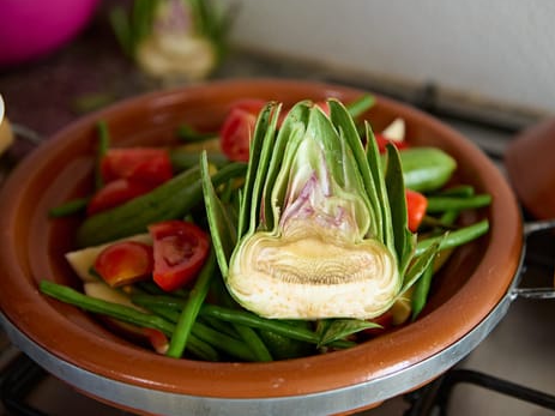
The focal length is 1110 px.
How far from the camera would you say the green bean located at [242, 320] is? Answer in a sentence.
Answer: The depth is 56.9 cm.
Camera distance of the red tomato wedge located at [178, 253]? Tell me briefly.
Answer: 59.9 cm, roughly.
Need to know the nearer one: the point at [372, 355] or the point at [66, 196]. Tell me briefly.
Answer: Looks like the point at [372, 355].
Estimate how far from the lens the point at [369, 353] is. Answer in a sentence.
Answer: I'd estimate 53.6 cm.
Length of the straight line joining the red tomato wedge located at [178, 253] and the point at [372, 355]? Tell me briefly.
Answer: Just about 12.8 cm.
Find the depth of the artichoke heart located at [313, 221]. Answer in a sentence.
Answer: I'd say 54.9 cm.
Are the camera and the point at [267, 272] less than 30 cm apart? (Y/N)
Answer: N.
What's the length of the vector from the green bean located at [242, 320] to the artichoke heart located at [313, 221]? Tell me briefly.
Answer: Straight line: 6.6 cm.
